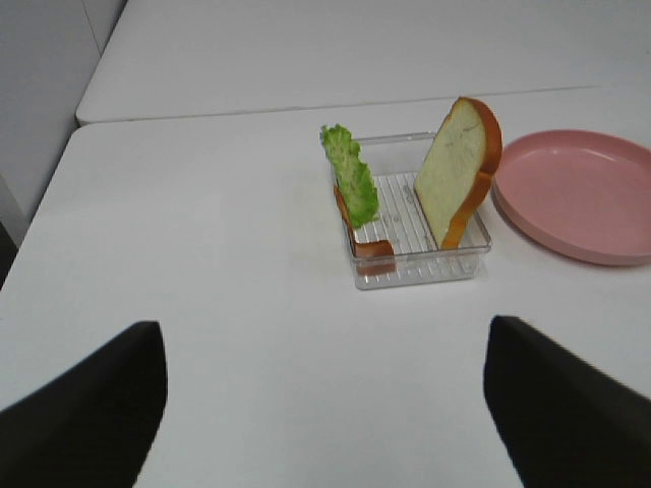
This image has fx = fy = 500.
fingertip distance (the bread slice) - 40.3 centimetres
